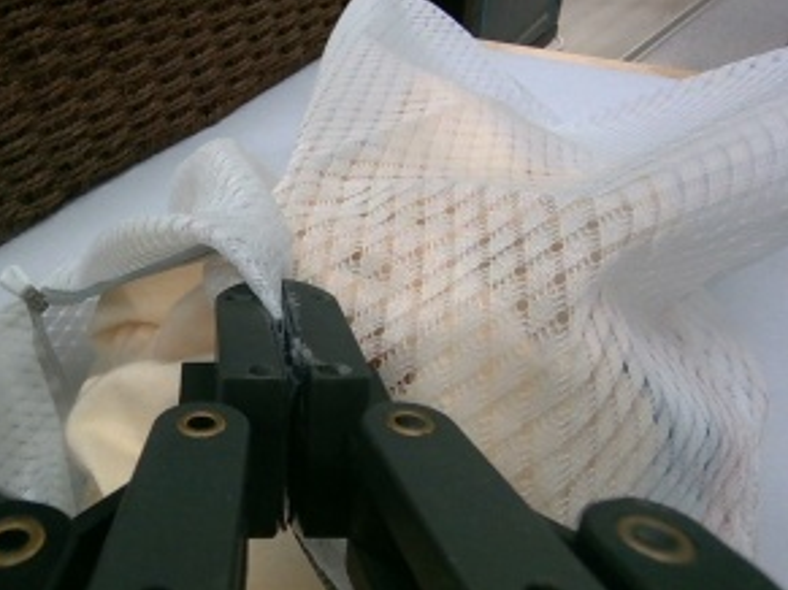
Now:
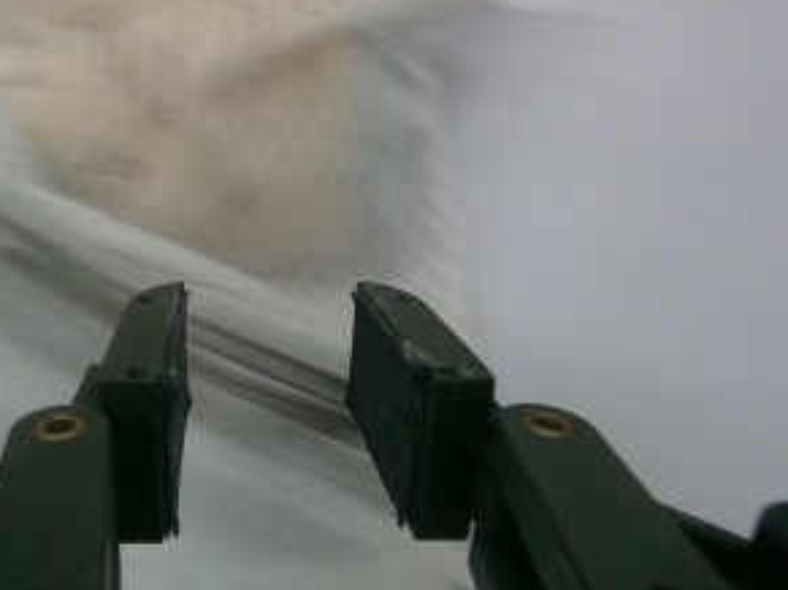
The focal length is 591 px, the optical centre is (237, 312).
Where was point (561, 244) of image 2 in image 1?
out of view
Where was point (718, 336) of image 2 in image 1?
out of view
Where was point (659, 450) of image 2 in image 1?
out of view
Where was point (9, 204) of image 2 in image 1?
hidden
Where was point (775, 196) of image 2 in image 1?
out of view
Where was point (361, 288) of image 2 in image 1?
on the gripper
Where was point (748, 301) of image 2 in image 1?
out of view
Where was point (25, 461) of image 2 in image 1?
on the gripper
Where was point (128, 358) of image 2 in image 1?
on the gripper
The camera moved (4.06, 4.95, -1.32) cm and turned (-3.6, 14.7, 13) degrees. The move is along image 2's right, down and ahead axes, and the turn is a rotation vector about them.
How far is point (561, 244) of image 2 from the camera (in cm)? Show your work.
In image 1: out of view, so can't triangulate
Depth by eye ≈ 18.9 cm
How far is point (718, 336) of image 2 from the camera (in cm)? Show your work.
In image 1: out of view, so can't triangulate
Depth by eye ≈ 16.0 cm
